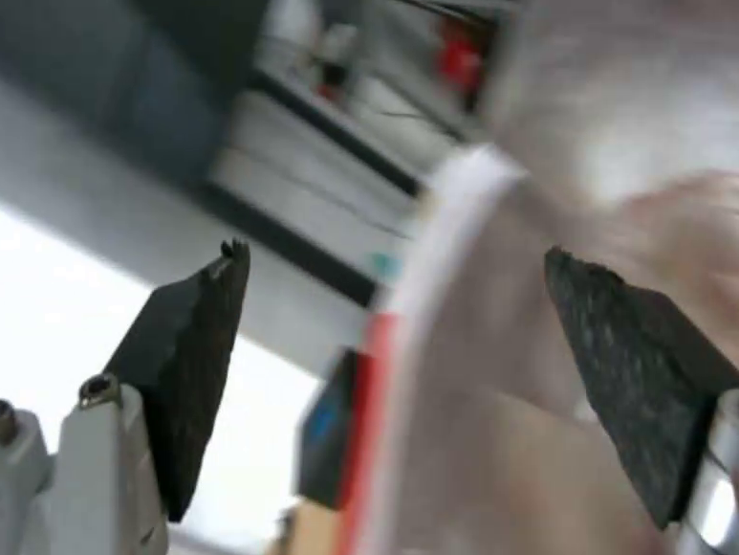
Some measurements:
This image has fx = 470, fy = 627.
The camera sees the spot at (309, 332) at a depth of 95.7 centimeters.
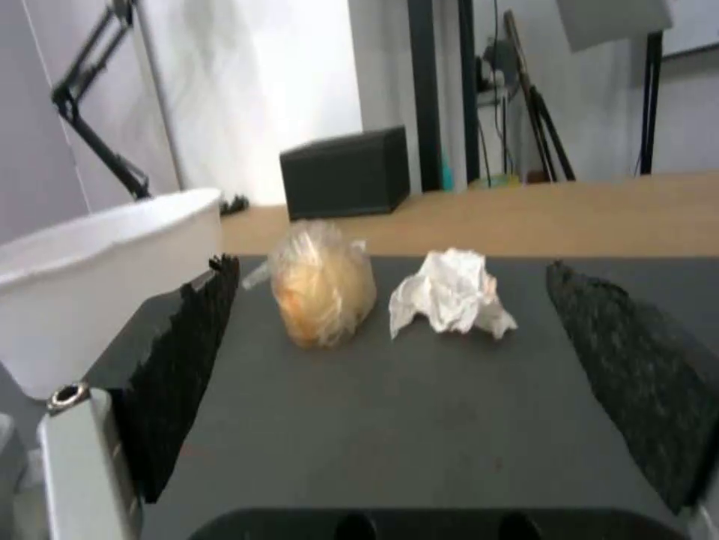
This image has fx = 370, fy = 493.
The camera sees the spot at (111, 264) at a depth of 26.5 centimeters.
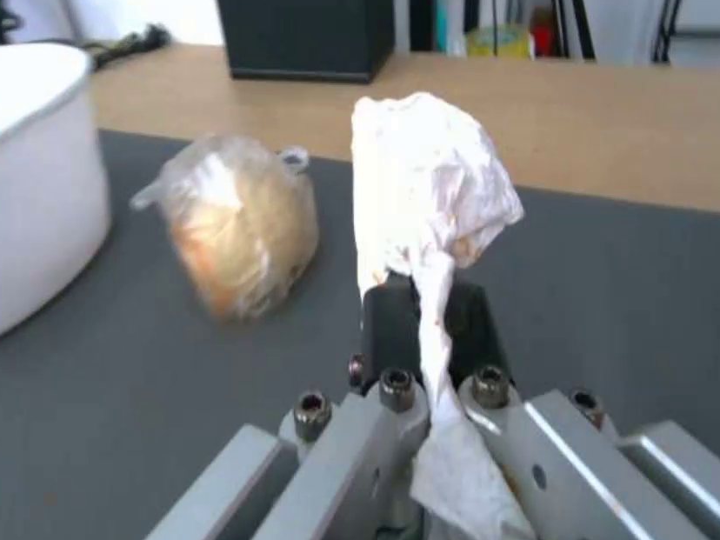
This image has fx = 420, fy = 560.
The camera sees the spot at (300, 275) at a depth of 25.2 centimeters.
